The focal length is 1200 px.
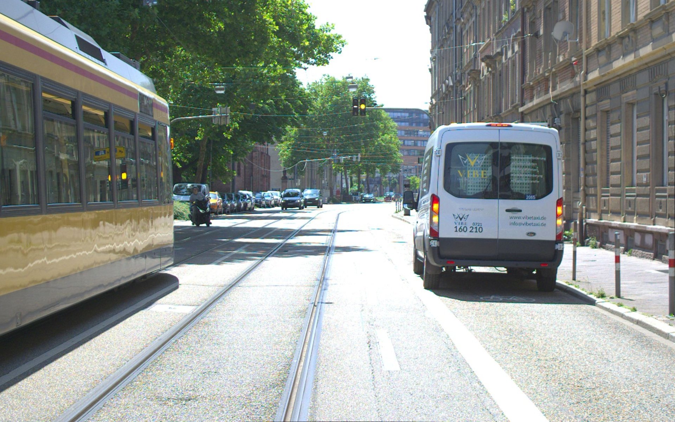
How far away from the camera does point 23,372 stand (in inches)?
389

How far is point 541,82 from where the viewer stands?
133ft

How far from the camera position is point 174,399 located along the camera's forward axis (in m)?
8.91

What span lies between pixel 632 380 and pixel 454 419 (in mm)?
2575

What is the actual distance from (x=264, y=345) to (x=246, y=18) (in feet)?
86.4

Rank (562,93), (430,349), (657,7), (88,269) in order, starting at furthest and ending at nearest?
(562,93), (657,7), (88,269), (430,349)

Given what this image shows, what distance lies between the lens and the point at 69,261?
12.0m

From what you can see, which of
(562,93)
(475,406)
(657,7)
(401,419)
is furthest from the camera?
(562,93)

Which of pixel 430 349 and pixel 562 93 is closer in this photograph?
pixel 430 349

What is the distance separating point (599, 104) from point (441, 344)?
20.2 metres

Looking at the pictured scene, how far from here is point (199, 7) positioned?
122 feet

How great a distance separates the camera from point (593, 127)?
31288 millimetres

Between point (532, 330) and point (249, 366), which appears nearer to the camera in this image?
point (249, 366)

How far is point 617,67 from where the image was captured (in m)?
28.8

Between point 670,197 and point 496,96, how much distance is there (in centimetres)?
2991

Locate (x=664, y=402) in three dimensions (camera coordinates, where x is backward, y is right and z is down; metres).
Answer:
(-9.00, 2.46, 1.45)

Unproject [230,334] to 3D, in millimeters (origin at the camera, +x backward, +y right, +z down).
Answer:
(-12909, -1118, 1358)

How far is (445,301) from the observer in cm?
1666

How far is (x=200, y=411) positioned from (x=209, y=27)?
109ft

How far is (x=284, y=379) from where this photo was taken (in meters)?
9.84

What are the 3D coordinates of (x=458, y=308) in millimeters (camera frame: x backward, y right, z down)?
(-15740, 1606, 1323)

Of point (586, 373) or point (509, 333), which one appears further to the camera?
point (509, 333)

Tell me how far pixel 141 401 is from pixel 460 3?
64.6 meters
